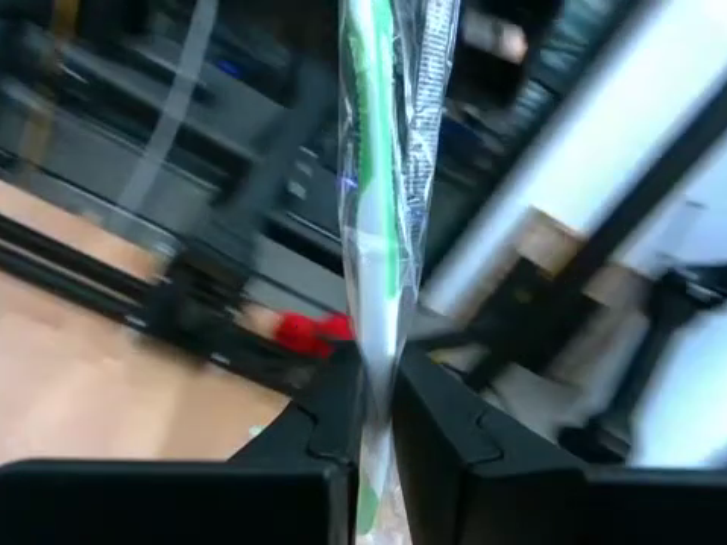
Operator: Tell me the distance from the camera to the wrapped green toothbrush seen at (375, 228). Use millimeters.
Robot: 109
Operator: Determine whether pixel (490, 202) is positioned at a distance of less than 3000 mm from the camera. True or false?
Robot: false
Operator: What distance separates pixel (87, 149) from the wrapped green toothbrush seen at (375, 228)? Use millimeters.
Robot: 3190
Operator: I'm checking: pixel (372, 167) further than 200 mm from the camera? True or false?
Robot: false
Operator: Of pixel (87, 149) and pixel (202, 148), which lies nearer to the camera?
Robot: pixel (202, 148)
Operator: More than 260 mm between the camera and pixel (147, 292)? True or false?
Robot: true
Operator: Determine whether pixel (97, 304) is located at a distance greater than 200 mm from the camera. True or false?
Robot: true
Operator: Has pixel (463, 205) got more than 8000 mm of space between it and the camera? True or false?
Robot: false
